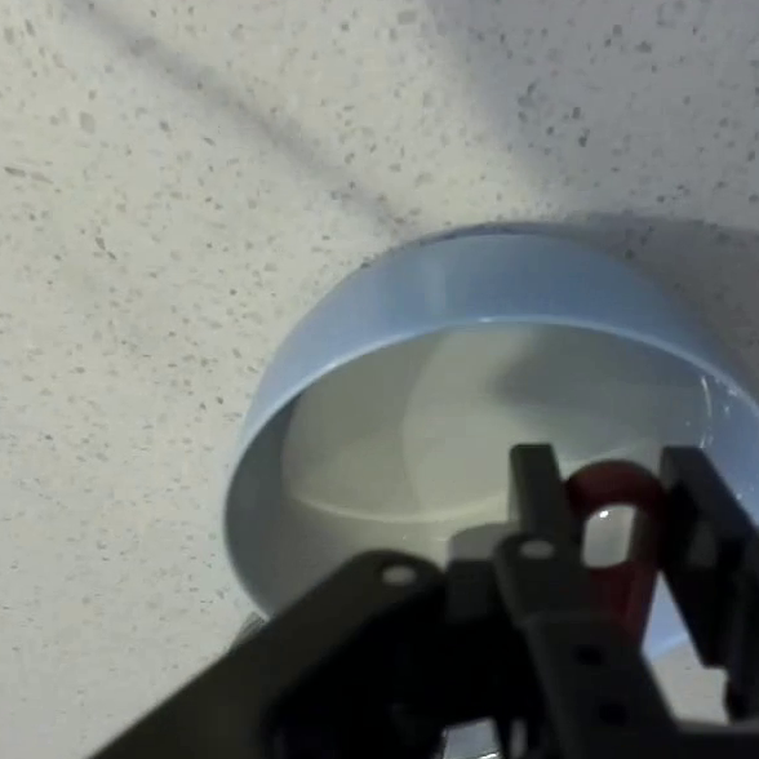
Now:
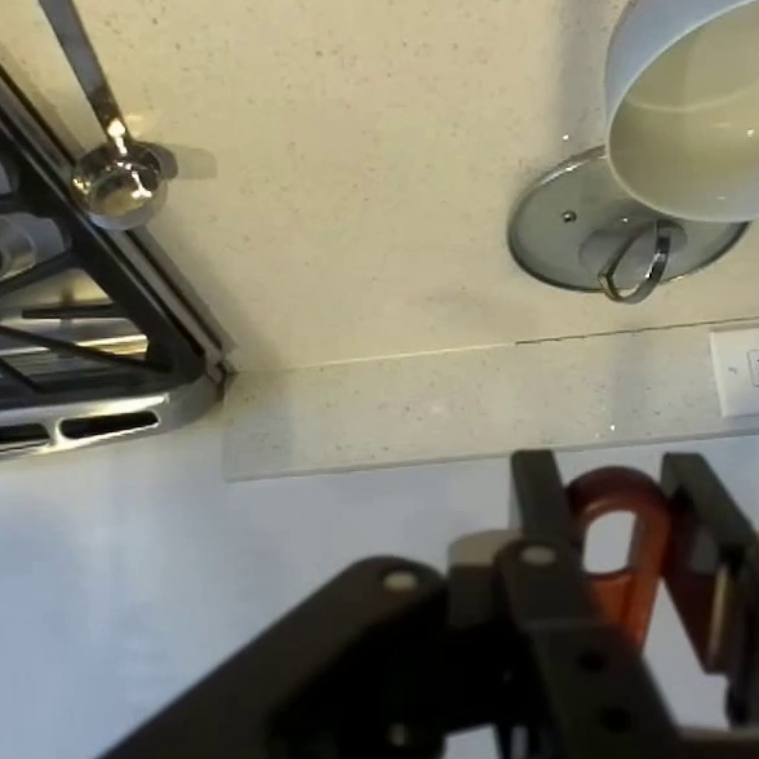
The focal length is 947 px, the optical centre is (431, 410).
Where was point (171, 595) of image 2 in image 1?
out of view
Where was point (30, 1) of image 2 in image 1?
out of view
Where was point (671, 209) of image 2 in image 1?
hidden
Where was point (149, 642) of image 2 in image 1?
out of view
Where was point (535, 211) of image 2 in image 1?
hidden
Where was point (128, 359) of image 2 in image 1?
out of view
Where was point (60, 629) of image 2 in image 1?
out of view
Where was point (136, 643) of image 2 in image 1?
out of view
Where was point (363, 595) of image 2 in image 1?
on the gripper
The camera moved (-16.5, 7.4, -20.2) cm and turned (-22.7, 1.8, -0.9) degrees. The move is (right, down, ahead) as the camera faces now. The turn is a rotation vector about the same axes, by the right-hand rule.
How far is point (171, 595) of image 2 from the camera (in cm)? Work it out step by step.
Match in image 1: out of view, so can't triangulate
Depth by eye ≈ 79.3 cm
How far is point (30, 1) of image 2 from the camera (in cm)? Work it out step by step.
Match in image 1: out of view, so can't triangulate
Depth by eye ≈ 48.7 cm
